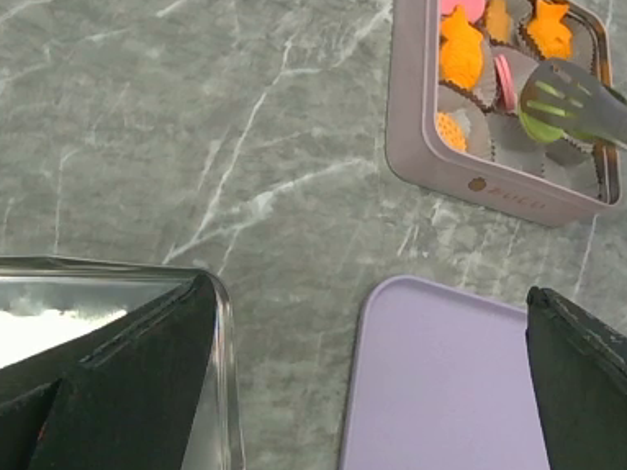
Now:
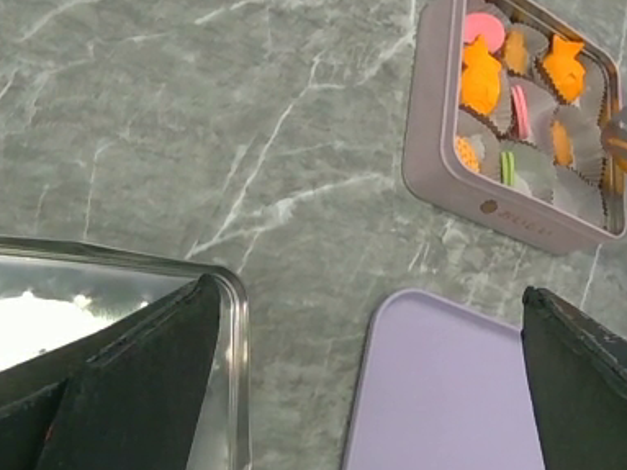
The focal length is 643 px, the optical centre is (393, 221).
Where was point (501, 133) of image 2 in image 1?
[486, 106]
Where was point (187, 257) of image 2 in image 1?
[164, 262]
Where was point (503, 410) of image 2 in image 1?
[503, 390]
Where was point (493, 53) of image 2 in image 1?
[473, 23]
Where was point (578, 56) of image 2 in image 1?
[564, 19]
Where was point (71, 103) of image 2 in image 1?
[30, 112]
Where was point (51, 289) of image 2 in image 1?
[24, 306]
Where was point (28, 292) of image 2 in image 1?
[1, 311]
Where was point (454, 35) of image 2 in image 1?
[430, 8]
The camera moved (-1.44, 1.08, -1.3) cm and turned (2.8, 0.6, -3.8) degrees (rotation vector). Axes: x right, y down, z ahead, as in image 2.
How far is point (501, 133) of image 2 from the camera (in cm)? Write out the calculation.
Same point in image 1: (486, 106)
Lens distortion: small
Without the rotation = (486, 106) rotated by (-2.8, -0.6, 3.8) degrees = (485, 144)
Shift in x = 485 − 501 = -16 px
Pixels from centre = 485 − 393 = 92 px
Depth = (focal length × move right − pixels from centre × move ahead) ÷ shift = (643 × (-1.44) − 92 × (-1.3)) ÷ (-16) = (-925.92 − (-119.6)) ÷ (-16) = -806.32 ÷ (-16) = 50.4 cm
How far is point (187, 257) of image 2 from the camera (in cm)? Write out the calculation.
Same point in image 1: (164, 262)
Lens distortion: small
Without the rotation = (164, 262) rotated by (-2.8, -0.6, 3.8) degrees = (152, 278)
Shift in x = 152 − 187 = -35 px
Pixels from centre = 152 − 393 = -241 px
Depth = (focal length × move right − pixels from centre × move ahead) ÷ shift = (643 × (-1.44) − (-241) × (-1.3)) ÷ (-35) = (-925.92 − 313.3) ÷ (-35) = -1239.22 ÷ (-35) = 35.4 cm
